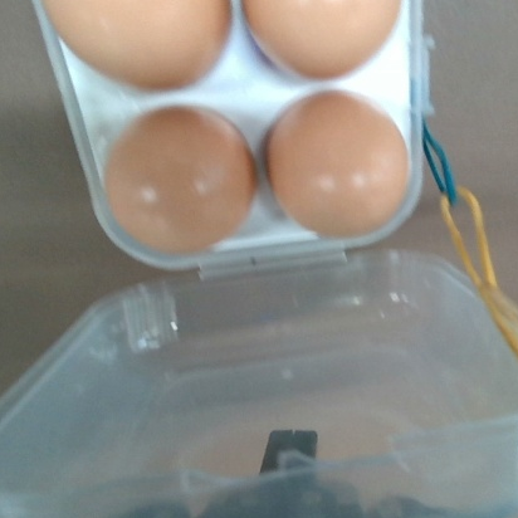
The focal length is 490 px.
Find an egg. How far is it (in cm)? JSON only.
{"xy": [151, 29], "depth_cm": 11.4}
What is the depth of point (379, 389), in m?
0.234
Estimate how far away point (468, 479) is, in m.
0.139
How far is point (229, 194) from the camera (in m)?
0.133
